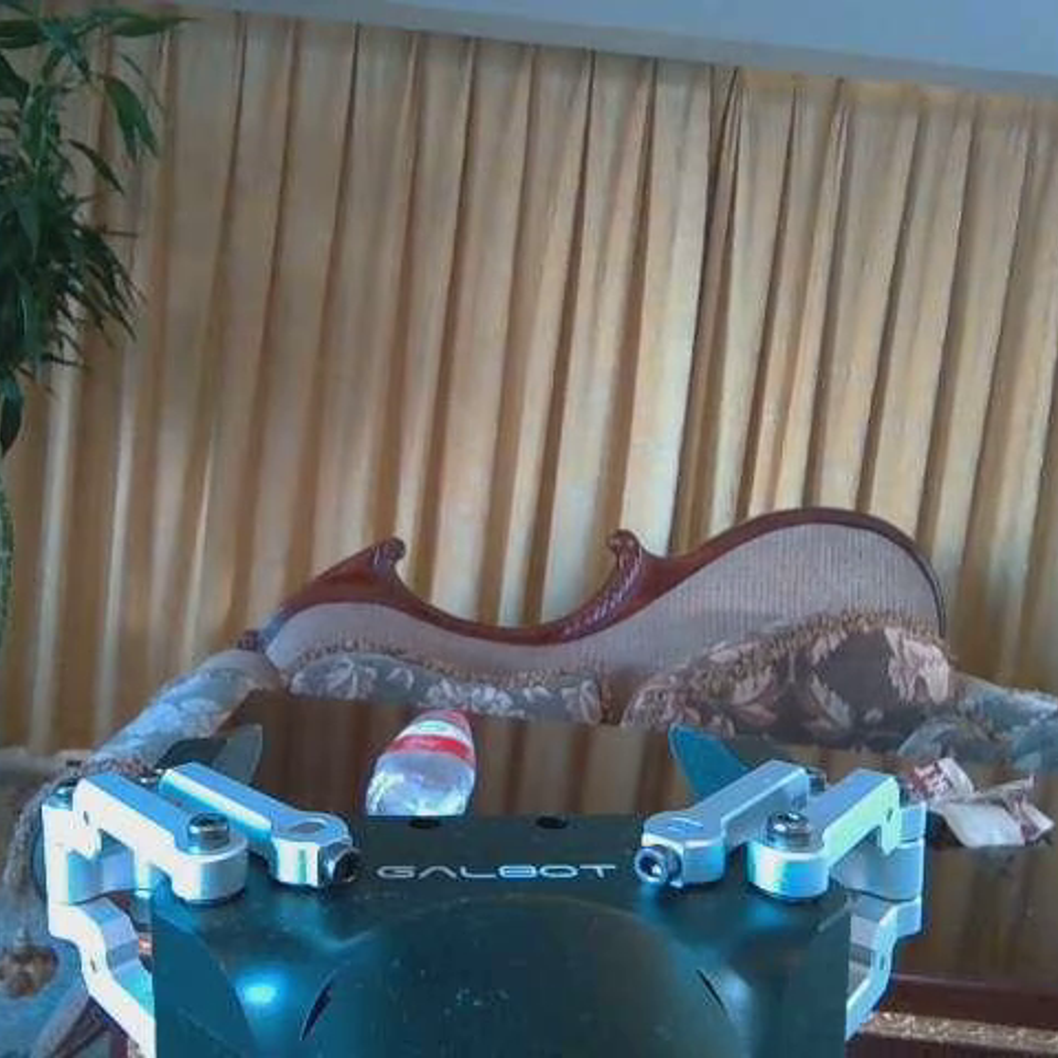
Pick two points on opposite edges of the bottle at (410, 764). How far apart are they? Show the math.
True span ≈ 7.7 cm
Opposite edges: (373, 764), (477, 764)
Apparent span = 477 - 373 = 104 px
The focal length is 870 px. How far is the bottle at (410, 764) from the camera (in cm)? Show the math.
Depth = focal length × true span / apparent span = 870 × 7.7 / 104 = 64.4 cm
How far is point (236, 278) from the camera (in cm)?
260.6
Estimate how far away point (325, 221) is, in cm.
259.6
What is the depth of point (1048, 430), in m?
2.671
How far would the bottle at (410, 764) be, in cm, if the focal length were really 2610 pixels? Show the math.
Depth = focal length × true span / apparent span = 2610 × 7.7 / 104 = 193.2 cm
